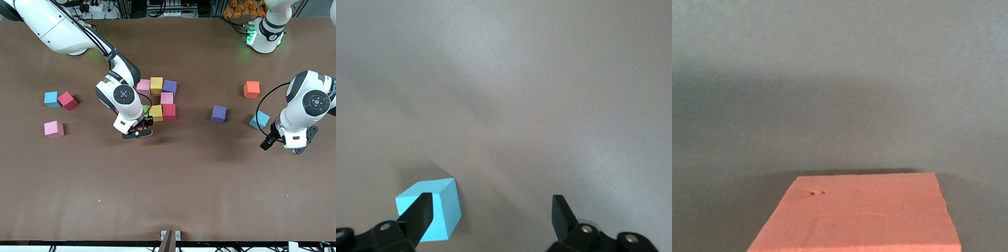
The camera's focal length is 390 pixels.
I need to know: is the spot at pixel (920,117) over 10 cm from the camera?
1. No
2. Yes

2

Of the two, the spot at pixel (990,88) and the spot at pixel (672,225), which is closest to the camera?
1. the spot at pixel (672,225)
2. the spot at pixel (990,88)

2

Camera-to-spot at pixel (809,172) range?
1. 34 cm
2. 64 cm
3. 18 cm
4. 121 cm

3

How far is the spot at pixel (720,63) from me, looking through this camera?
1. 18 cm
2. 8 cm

1

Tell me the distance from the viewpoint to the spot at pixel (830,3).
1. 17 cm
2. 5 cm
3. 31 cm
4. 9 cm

1

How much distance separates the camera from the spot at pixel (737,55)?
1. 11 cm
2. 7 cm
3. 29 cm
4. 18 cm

4

